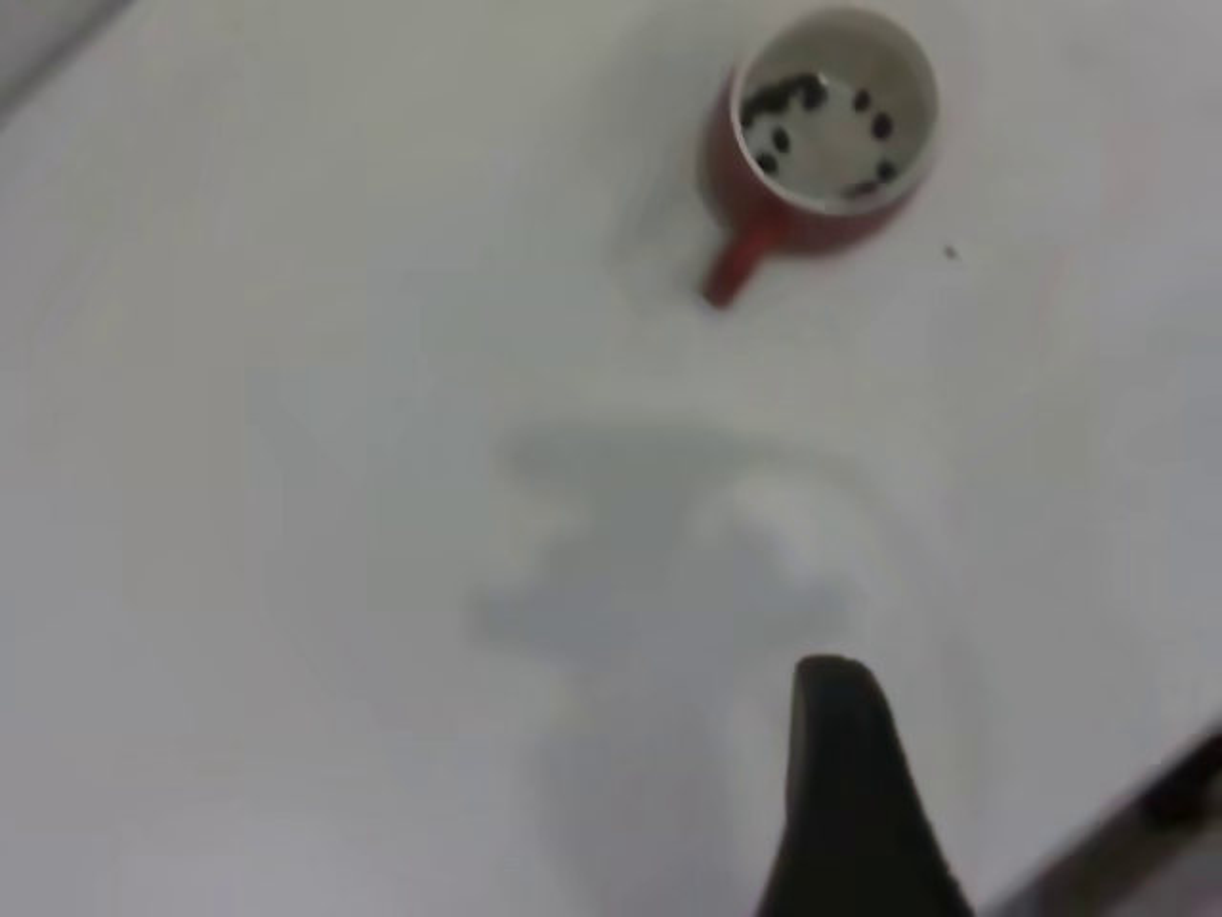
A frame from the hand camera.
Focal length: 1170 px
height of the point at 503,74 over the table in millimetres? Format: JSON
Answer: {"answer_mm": 0}
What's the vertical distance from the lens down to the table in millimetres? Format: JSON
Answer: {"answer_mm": 520}
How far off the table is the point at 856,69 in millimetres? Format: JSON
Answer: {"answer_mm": 24}
